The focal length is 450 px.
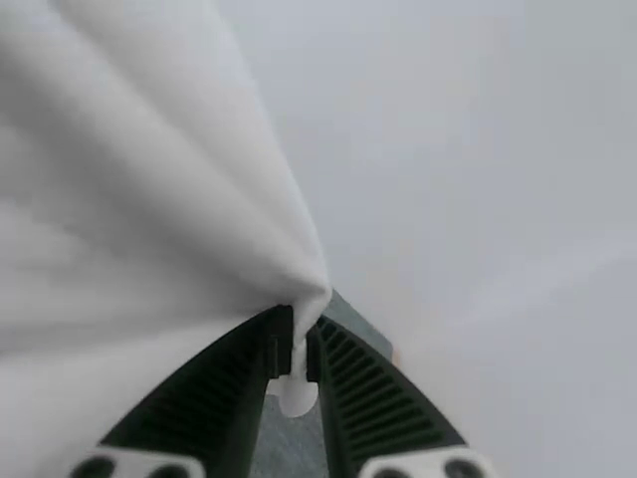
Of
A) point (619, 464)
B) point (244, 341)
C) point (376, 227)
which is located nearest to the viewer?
point (244, 341)

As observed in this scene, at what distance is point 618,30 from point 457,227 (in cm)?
29.2

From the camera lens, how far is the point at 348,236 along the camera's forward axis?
0.673 m

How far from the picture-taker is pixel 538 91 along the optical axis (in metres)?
0.531

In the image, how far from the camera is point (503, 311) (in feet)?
2.245

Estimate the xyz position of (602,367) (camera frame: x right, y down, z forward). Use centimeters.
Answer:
(34.3, 16.1, 56.4)

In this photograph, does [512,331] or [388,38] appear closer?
[388,38]

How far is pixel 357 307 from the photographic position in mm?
743

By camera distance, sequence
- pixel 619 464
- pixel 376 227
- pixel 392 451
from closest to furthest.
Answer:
pixel 392 451 < pixel 619 464 < pixel 376 227

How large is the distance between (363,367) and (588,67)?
0.555 meters

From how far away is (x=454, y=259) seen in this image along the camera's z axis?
668mm

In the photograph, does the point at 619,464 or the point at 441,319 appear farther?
the point at 441,319

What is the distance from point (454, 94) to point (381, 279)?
0.297 metres

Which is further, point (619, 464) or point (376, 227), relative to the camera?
point (376, 227)

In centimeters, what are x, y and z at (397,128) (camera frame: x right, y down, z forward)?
(8.9, -14.2, 57.7)

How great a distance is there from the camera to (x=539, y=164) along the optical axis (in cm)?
57.6

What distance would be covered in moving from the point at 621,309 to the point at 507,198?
203mm

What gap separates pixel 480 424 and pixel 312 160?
1.401 ft

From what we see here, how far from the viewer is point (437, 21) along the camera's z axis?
50.9 cm

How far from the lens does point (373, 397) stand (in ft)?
0.267

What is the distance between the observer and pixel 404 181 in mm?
614

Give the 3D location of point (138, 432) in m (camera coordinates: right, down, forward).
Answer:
(-0.029, 0.029, 0.068)

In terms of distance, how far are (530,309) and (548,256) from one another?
3.24 inches
